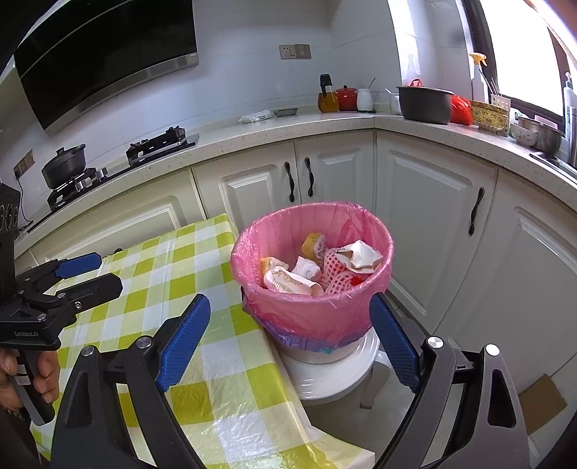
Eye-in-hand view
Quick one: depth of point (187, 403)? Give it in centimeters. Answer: Roughly 20.0 centimeters from the viewpoint.
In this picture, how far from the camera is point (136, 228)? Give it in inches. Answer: Its depth is about 21.5 inches.
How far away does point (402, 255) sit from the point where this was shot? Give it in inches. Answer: 29.8 inches from the camera.
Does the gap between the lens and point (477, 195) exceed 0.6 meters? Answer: No.
